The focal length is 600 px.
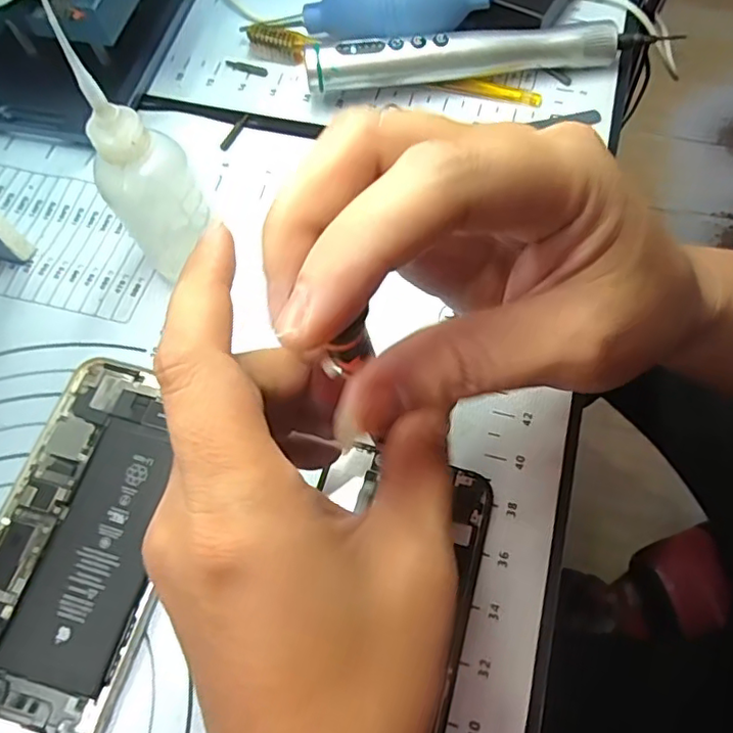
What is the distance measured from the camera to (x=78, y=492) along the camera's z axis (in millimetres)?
258

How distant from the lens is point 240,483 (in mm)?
137

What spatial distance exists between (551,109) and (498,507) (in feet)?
0.726

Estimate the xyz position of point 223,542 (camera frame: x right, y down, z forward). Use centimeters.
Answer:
(-3.1, 3.9, 13.5)

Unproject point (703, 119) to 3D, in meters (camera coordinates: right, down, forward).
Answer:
(0.726, -0.532, 1.220)

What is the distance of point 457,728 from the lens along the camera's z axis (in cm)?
21.6

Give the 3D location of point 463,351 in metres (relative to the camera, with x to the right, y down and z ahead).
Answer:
(0.024, -0.004, 0.146)

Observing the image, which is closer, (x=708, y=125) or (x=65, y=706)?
(x=65, y=706)

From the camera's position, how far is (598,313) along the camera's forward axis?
5.85 inches

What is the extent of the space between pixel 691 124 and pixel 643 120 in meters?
0.111

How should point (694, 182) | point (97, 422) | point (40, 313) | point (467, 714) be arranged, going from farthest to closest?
point (694, 182) → point (40, 313) → point (97, 422) → point (467, 714)

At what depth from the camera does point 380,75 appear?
316 millimetres

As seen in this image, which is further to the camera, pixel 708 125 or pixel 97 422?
pixel 708 125

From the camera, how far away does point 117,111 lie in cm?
22.1

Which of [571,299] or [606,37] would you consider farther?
[606,37]

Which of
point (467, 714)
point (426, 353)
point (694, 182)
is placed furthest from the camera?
point (694, 182)

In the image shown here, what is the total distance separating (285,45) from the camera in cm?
34.1

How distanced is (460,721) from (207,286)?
0.177 meters

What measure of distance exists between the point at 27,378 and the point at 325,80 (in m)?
0.210

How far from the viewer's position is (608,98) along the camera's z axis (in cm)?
32.7

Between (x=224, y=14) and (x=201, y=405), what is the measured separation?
33.1cm

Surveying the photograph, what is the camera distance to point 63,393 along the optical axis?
10.88 inches

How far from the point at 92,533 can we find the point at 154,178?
14.5 centimetres
